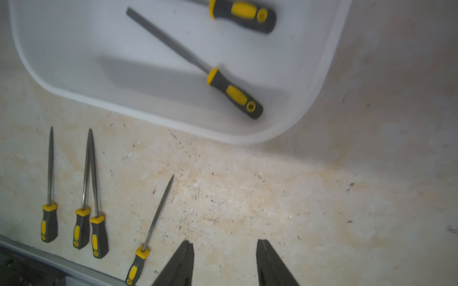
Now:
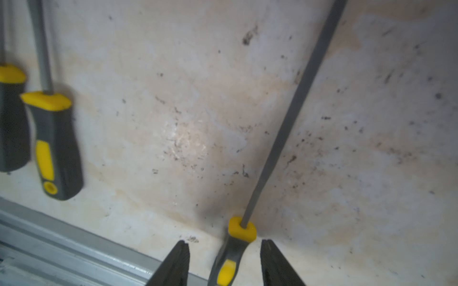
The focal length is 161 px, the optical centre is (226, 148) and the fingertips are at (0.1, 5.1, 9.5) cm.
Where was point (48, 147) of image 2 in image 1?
[96, 236]
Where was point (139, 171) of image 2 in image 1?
[128, 240]
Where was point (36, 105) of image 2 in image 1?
[93, 222]
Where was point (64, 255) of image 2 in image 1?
out of view
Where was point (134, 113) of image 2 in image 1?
[125, 218]
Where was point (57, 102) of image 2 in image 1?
[100, 219]
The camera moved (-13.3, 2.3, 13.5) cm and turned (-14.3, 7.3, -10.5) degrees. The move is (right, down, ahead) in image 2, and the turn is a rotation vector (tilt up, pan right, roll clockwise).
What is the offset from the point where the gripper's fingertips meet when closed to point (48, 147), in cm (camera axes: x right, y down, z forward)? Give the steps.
In image 1: (96, 236)
Lens distortion: small, but non-square pixels can throw off triangulation
Depth by eye ≈ 8.5 cm
Right of the camera = (x - centre x) × depth / focal length = (48 - 226) × 8.5 / 161 = -9.4 cm
Down from the camera = (y - centre y) × depth / focal length = (147 - 148) × 8.5 / 161 = -0.1 cm
From the fingertips = (right, down, depth) - fingertips = (-9.4, -0.1, 8.5) - (0.1, 5.1, 9.5) = (-9.5, -5.2, -1.0) cm
Would closing now pinch that exact spot? no
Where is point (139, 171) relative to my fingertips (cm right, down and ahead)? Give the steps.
In image 1: (128, 240)
Lens distortion: small
With the camera's turn undone = (128, 240) rotated by (14.3, -7.3, 10.5) degrees = (97, 178)
Shift in x = 97 - 139 = -42 px
Pixels from centre = 97 - 226 = -129 px
Depth = (focal length × move right - pixels from centre × move ahead) / shift = (161 × (-13.3) - (-129) × 13.5) / (-42) = (-2141.3 - (-1741.5)) / (-42) = -399.8 / (-42) = 9.5 cm
Right of the camera = (x - centre x) × depth / focal length = (139 - 226) × 9.5 / 161 = -5.1 cm
Down from the camera = (y - centre y) × depth / focal length = (171 - 148) × 9.5 / 161 = 1.4 cm
From the fingertips = (right, down, depth) - fingertips = (-5.1, 1.4, 9.5) - (0.1, 5.1, 9.5) = (-5.2, -3.7, 0.0) cm
Would closing now pinch that exact spot? no
